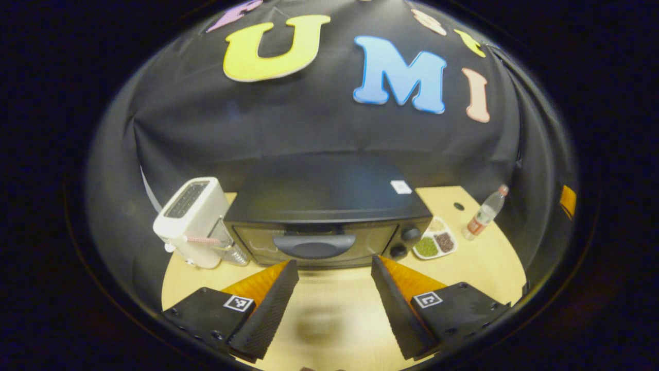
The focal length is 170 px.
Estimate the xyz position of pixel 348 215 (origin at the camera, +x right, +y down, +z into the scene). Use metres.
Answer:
(0.026, 0.040, 0.217)

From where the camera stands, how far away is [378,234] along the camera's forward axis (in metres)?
0.229

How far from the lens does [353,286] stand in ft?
0.907

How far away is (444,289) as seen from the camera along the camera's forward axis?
62 mm

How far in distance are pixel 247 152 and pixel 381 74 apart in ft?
1.809

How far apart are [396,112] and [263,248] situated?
0.588 m

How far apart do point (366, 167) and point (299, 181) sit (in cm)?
14.4

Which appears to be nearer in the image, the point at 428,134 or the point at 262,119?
the point at 262,119

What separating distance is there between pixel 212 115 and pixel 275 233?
524 mm

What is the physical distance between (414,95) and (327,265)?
0.639m

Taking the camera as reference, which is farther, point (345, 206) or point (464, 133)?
point (464, 133)

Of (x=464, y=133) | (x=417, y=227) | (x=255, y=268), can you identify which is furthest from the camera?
(x=464, y=133)

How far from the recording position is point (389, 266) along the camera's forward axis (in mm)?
121

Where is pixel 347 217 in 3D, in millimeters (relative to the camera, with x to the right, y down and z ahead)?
(23, 43, 214)

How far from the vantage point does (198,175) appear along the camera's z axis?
0.552 meters

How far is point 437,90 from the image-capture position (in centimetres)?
40.9

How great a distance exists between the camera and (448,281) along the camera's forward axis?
25.0 centimetres

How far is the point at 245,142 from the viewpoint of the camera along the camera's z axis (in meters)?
0.503

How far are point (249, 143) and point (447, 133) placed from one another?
30.82 inches

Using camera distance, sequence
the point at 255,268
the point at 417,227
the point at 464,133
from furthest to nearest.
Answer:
the point at 464,133 → the point at 255,268 → the point at 417,227

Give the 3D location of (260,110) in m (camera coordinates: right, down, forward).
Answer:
(-0.223, -0.285, 0.440)

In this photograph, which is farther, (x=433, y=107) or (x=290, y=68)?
(x=433, y=107)

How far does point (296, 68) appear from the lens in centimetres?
35.2
